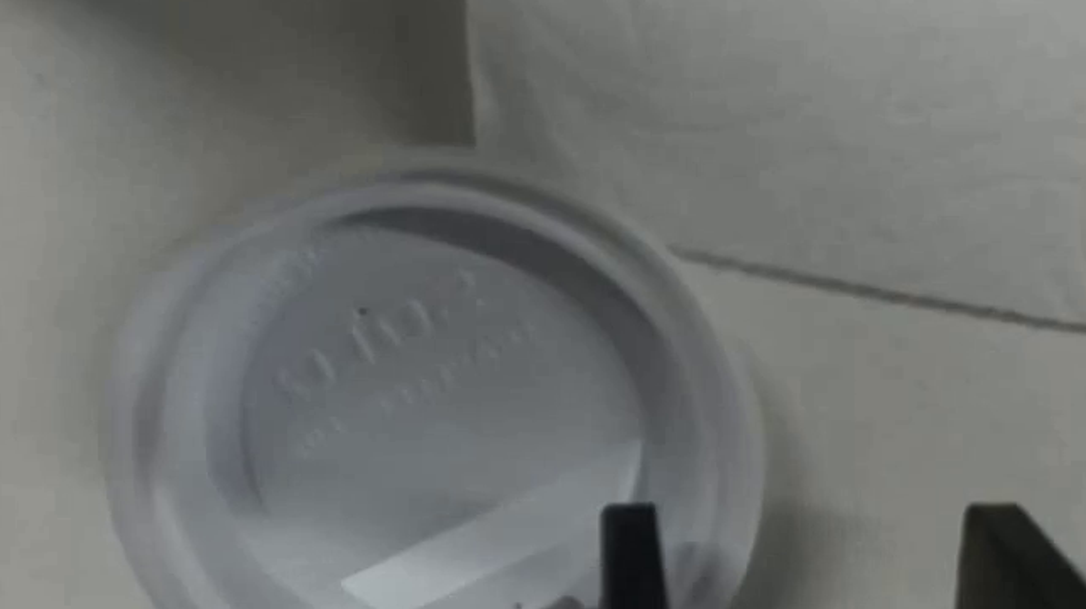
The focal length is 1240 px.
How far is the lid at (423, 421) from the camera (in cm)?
18.3
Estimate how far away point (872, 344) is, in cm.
17.8
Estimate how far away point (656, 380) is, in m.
0.18
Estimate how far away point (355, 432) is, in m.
0.19
